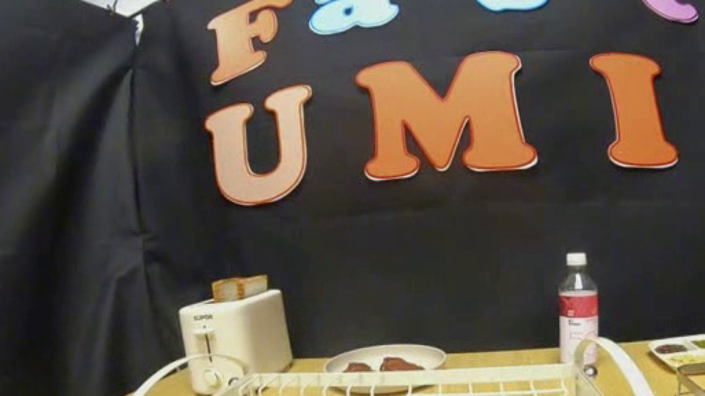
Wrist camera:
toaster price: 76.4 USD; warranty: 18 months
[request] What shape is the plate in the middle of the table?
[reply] Round.
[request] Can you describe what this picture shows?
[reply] A table with a white toaster holding bread, a plate of dark brown food, a bottle with a pink label and a white wire rack or basket in front, all against a black backdrop with colourful letters.
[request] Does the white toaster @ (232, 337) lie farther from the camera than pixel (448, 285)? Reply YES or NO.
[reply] NO
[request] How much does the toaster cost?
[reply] 76.4 USD
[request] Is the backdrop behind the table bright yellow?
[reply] No, it's black.
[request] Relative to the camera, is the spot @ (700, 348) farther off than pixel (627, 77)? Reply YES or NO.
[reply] NO
